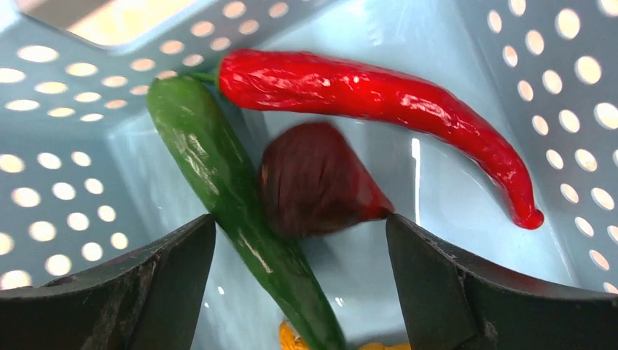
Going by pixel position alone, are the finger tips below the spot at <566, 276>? no
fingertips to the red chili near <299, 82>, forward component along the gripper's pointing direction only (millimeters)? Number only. 28
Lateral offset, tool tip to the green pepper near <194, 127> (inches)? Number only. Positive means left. 1.7
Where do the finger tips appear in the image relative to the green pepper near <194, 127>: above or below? below
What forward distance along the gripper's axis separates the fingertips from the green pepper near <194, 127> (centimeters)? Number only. 1.9
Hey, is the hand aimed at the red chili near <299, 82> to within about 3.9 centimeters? no
